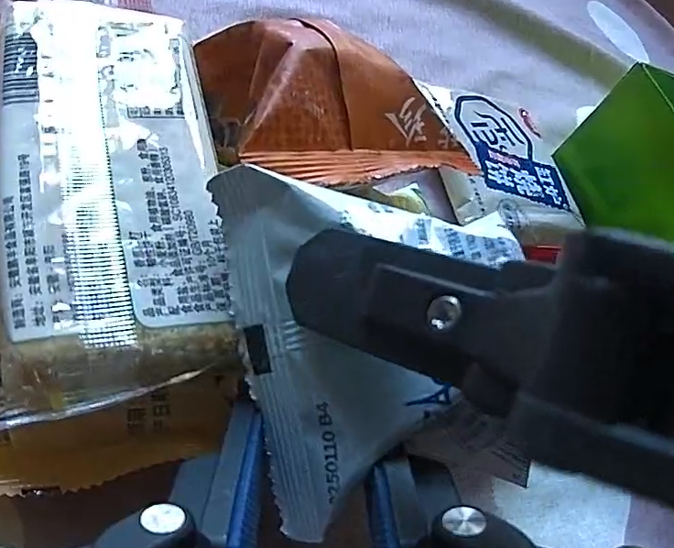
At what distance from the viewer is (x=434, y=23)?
27.3 cm

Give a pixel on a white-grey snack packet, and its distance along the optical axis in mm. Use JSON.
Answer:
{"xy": [319, 334], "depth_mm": 102}

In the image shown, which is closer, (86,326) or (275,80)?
(86,326)

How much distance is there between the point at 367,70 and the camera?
143 millimetres

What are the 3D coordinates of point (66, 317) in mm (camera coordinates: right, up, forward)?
(-49, -8, 93)

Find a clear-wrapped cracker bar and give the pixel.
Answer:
[99,205]

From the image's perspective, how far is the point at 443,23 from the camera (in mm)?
277

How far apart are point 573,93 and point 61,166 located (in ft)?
0.948

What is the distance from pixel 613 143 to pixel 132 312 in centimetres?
20.2

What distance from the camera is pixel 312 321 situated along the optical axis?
0.321ft

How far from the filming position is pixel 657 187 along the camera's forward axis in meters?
0.195

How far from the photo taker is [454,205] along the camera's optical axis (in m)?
0.199

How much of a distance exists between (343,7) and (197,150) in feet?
0.535

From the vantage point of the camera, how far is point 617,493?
175 millimetres

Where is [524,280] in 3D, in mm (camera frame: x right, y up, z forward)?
(25, -1, 71)

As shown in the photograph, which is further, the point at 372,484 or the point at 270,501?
the point at 270,501

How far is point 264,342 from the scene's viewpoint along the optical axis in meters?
0.107

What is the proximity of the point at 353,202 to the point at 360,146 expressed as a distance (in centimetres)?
3.6

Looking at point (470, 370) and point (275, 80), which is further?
point (275, 80)
